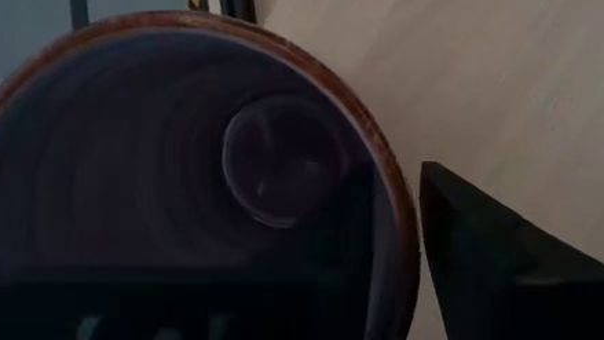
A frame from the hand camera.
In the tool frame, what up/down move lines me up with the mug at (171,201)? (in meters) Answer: down 0.023 m
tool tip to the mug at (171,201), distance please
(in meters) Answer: about 0.083 m
